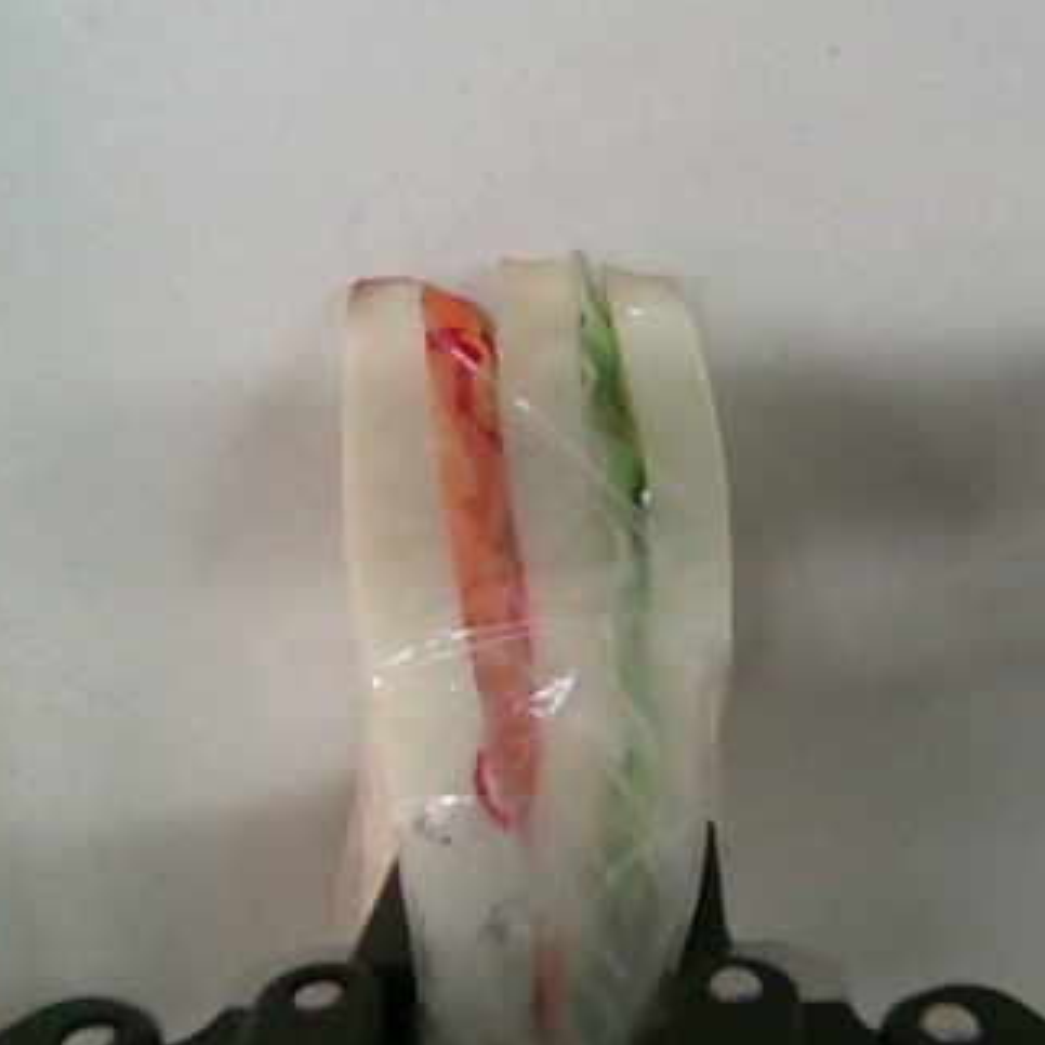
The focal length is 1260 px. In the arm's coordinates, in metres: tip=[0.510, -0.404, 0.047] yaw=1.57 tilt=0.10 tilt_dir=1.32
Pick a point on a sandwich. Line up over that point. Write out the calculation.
Sandwich: at (540, 666)
Where the gripper would land: (549, 827)
Error right in the picture ≈ -0.001 m
Error up in the picture ≈ 0.033 m
Picture right, in the arm's axes = (cos(yaw), sin(yaw)) = (cos(1.57), sin(1.57)) = (0.001, 1.000)
Picture up, in the arm's axes = (-sin(yaw), cos(yaw)) = (-1.000, 0.001)
Move = error right · picture right + error up · picture up = -0.001 · (0.001, 1.000) + 0.033 · (-1.000, 0.001) = (-0.033, -0.001) m
Target = tip + move = (0.510, -0.404) + (-0.033, -0.001) = (0.477, -0.405) m
Length of the move = √((-0.033)² + (-0.001)²) = 0.033 m
Lined up before the move (within 0.02 m)? 0.033 ≥ 0.02, so no
